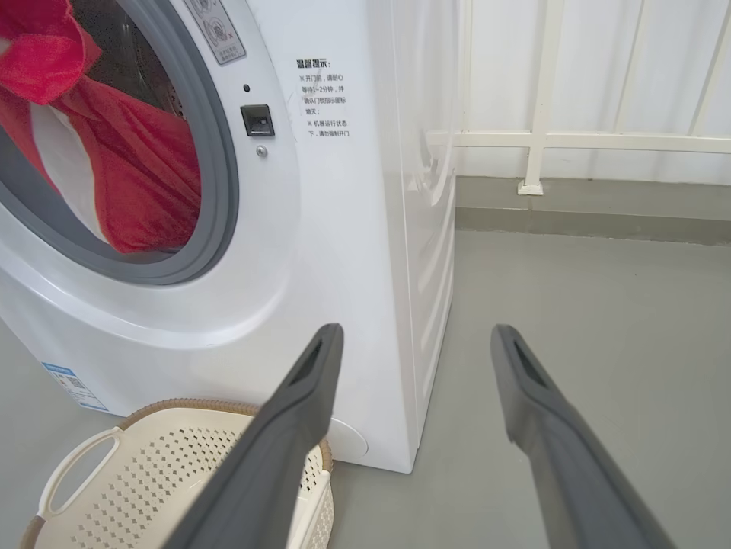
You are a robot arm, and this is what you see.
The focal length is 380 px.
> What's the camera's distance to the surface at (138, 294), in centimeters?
roughly 47.3 cm
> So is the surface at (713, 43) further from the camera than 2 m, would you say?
no
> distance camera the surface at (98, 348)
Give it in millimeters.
roughly 539 mm
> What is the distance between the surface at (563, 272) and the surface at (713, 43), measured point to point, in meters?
roughly 0.687 m
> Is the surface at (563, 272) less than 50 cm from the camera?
no
